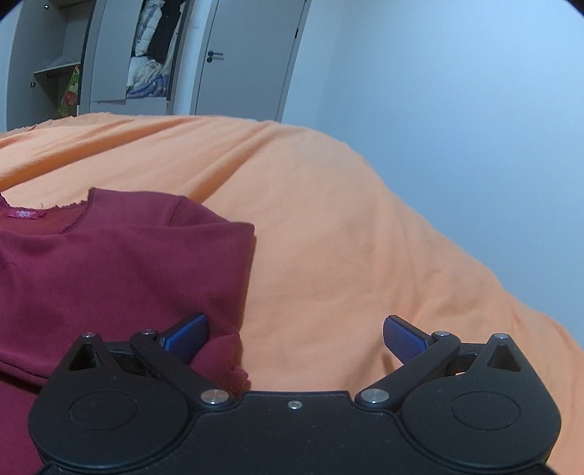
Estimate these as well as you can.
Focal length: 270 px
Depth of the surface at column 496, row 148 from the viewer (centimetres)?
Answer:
91.3 cm, roughly.
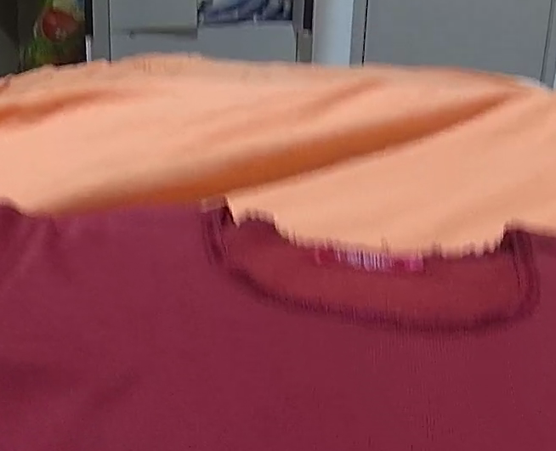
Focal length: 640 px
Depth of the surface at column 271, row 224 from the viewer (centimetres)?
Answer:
34.2 cm, roughly.
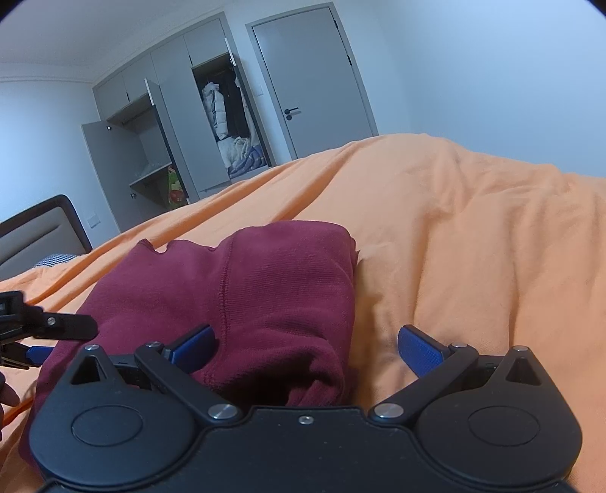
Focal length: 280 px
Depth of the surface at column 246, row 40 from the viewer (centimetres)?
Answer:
214.7 cm, roughly.
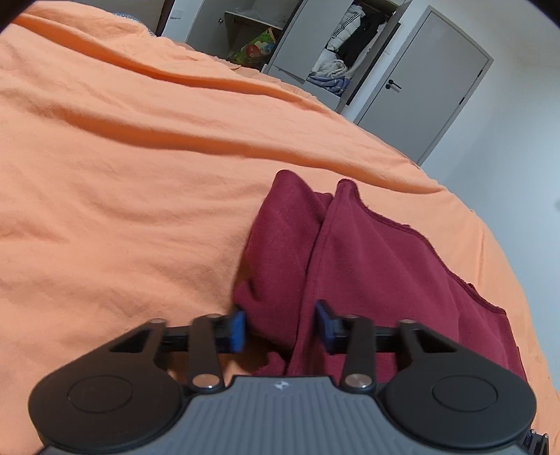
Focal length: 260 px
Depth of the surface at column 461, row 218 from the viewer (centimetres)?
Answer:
57.5 cm, roughly.
